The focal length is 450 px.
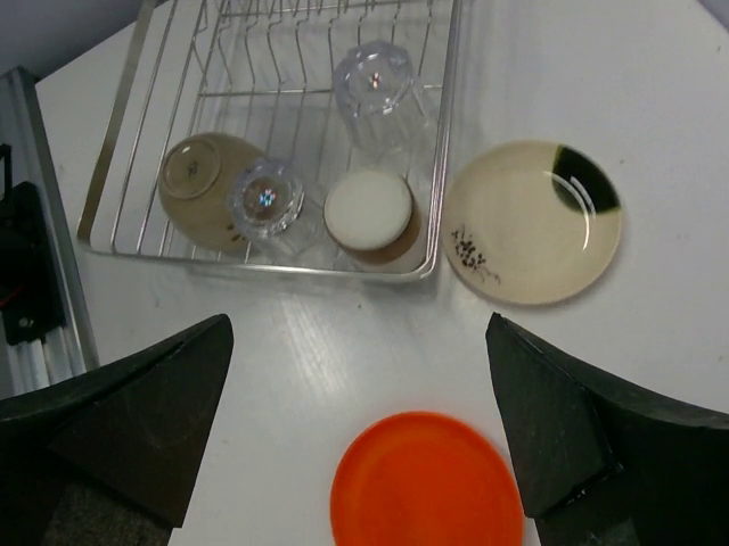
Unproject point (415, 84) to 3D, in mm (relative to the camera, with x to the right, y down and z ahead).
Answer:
(31, -141, 338)

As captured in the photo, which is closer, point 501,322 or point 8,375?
point 501,322

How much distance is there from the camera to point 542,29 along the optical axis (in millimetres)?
449

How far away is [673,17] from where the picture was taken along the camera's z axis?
16.56 inches

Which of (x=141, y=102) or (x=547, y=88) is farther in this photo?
(x=141, y=102)

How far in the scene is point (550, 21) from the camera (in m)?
0.45

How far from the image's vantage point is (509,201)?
408 millimetres

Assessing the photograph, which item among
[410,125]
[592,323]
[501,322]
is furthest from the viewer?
[592,323]

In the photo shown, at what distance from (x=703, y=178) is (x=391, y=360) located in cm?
31.1

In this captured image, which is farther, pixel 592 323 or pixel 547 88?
pixel 547 88

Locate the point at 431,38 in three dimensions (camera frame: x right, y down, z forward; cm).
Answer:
(6.1, -25.1, 47.8)

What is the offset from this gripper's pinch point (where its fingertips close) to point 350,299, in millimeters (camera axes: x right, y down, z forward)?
(-17, 9, 275)

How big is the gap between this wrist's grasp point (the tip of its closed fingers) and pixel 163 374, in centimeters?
6.4

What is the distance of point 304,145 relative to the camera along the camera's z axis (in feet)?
1.58

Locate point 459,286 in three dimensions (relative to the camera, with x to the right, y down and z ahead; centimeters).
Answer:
(7.7, 1.4, 40.3)

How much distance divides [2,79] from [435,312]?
67.9cm

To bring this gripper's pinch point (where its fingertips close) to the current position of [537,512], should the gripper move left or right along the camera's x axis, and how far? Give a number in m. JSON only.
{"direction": "right", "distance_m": 0.043}

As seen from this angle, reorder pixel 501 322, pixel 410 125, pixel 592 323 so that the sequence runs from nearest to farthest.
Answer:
pixel 501 322 < pixel 410 125 < pixel 592 323

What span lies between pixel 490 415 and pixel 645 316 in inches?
5.90

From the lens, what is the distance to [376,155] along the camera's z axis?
0.46 m

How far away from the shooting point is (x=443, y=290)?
0.41 metres

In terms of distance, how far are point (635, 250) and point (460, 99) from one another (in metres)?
0.22

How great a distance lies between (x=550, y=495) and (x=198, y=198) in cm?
36.7

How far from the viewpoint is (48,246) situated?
513mm

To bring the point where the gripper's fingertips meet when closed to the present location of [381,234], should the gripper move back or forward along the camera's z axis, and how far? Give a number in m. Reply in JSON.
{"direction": "forward", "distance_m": 0.165}

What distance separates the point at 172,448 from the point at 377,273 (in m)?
0.26

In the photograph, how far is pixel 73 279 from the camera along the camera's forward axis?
19.82 inches
